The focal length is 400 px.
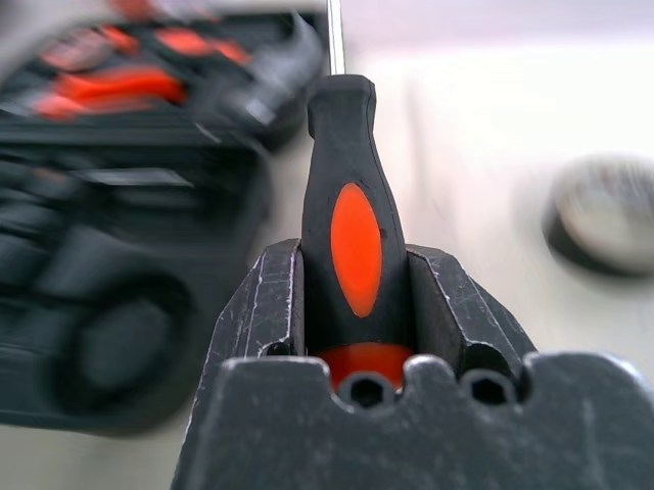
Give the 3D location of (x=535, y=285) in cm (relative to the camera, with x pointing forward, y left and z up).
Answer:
(15.9, -8.4, -1.7)

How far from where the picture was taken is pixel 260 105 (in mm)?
221

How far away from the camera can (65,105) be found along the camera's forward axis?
0.254 metres

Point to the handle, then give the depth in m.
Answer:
(355, 236), 0.083 m

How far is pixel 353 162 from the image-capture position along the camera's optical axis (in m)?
0.089

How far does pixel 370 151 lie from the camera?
0.298 feet

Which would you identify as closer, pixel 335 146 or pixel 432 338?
pixel 432 338

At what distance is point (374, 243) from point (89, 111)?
0.234m

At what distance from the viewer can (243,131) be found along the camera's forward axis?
0.204m

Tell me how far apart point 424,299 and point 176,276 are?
4.41 inches

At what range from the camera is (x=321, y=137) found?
0.303 feet

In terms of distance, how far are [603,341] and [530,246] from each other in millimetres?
45

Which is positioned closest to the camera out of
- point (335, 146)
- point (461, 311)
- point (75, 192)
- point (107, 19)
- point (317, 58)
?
point (461, 311)

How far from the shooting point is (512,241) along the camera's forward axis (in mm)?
172

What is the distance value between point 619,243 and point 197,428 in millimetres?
169

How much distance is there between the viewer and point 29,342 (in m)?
0.151

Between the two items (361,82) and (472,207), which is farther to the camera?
(472,207)

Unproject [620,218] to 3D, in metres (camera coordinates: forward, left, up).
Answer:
(0.159, -0.117, 0.009)
